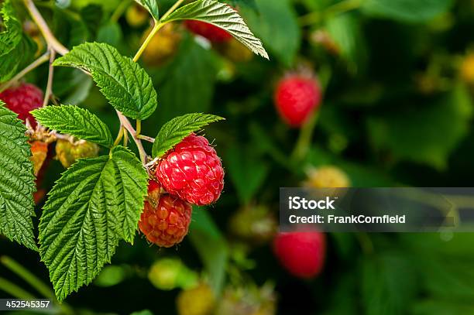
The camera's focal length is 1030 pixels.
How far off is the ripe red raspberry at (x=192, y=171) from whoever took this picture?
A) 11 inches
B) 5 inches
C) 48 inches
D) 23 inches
A)

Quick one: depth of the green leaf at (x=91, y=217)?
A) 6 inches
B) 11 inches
B)

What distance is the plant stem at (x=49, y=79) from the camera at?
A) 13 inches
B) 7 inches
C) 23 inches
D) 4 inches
A)

